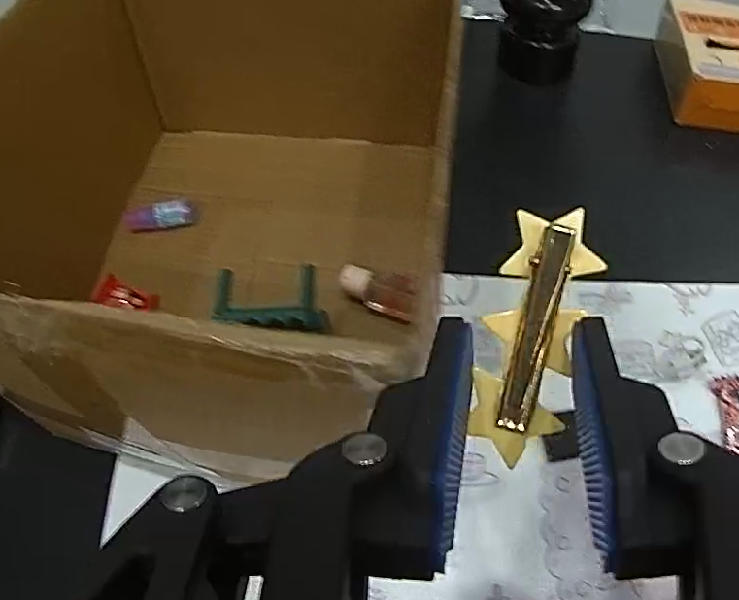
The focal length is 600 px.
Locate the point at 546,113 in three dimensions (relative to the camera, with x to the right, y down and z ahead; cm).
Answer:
(15.4, -16.4, 49.2)

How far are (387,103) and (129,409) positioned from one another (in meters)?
0.304

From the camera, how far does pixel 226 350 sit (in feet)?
0.532

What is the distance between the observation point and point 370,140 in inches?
18.37

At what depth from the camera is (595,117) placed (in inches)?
19.05

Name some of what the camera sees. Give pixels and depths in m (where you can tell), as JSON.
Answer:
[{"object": "cardboard box", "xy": [236, 160], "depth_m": 0.470}, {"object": "green comb", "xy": [271, 317]}, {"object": "gold star hair clip", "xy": [535, 328], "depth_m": 0.126}]

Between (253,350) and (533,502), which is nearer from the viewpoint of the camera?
(253,350)

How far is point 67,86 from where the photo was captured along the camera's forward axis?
1.140ft

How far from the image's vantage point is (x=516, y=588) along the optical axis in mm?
308

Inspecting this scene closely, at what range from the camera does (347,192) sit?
445 millimetres

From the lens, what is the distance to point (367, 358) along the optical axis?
0.515 feet

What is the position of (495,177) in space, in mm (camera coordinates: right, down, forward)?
(100, -97, 459)

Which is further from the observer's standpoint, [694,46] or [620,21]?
[620,21]

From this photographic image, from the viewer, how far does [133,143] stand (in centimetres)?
44.9

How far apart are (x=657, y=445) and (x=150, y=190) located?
0.457 metres

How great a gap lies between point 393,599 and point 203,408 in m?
0.184

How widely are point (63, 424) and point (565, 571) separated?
11.40 inches

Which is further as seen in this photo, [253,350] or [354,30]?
[354,30]
